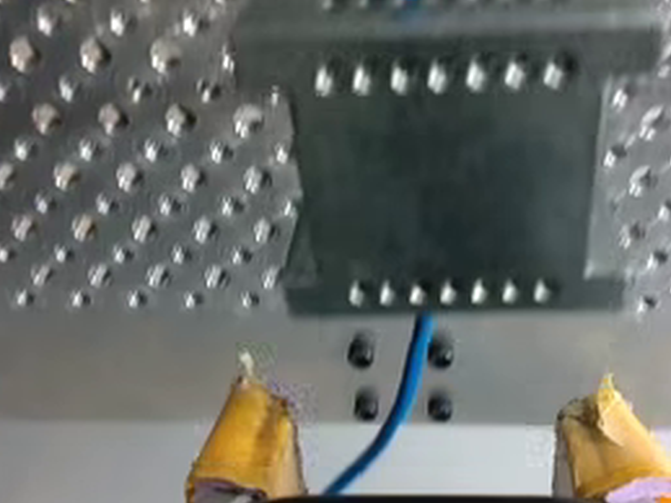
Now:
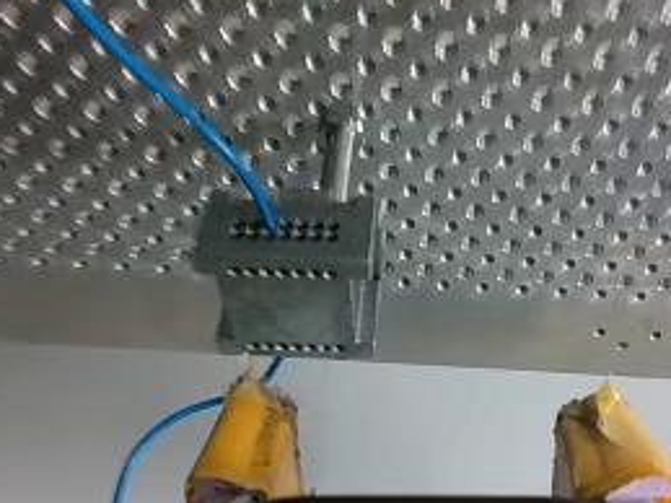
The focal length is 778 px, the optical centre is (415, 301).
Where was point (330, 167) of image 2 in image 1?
hidden
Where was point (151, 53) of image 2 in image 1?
out of view
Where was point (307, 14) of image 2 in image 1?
out of view
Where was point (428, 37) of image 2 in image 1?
out of view
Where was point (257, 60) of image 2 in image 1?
out of view
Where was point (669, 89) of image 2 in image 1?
out of view
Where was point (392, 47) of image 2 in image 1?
out of view
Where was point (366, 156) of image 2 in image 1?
hidden
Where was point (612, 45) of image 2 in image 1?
out of view
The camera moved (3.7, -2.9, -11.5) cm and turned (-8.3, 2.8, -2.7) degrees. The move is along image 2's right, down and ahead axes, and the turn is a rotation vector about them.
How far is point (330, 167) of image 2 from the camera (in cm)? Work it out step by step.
Match in image 1: hidden, so can't triangulate
Depth ≈ 30.7 cm
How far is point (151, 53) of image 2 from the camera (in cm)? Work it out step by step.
Match in image 1: out of view, so can't triangulate
Depth ≈ 30.1 cm
